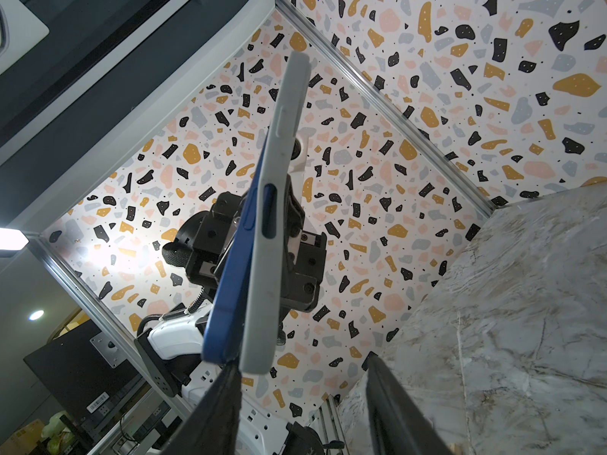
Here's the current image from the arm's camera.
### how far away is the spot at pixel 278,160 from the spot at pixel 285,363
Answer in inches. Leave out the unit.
30.1

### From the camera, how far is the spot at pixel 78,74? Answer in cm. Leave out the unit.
155.4

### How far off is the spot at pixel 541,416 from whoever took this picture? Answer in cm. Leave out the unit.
31.0

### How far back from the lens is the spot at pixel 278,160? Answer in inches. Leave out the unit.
4.1

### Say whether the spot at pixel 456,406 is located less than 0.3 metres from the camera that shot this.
no

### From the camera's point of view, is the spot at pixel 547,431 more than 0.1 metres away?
yes

